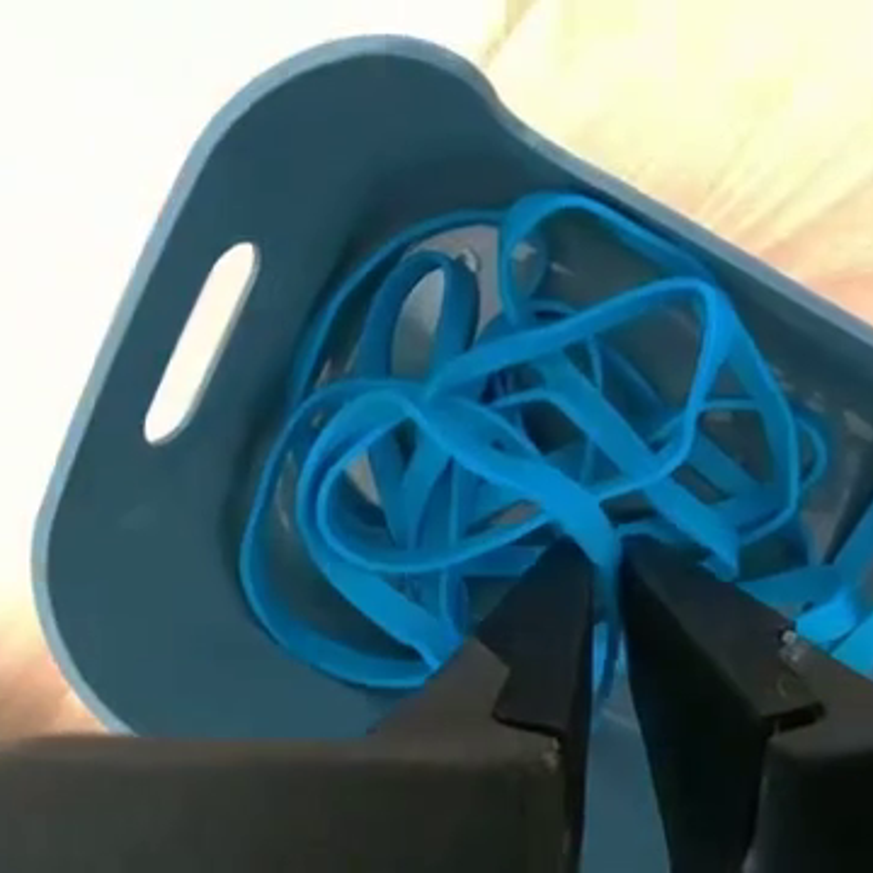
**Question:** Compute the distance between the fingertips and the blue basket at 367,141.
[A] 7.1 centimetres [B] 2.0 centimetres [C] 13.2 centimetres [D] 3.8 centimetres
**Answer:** [A] 7.1 centimetres

